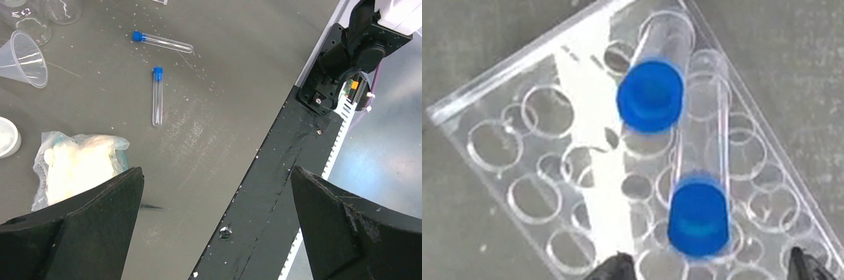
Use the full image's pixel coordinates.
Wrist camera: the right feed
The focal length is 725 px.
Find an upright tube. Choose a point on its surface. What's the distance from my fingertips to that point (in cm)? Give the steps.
Where the fingertips would meet: pixel (711, 268), depth: about 14.9 cm
Upright tube: pixel (651, 96), depth: about 14.2 cm
Ahead = object depth - fingertip depth = 14.2 - 14.9 = -0.7 cm
Right of the fingertips: about -1.2 cm
Down from the fingertips: about -3.5 cm
Distance = sqrt(ahead^2 + right^2 + down^2) = sqrt((-0.7)^2 + (-1.2)^2 + (-3.5)^2) = 3.8 cm
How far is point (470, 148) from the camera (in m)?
0.236
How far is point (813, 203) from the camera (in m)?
0.244
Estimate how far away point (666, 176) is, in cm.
23.9
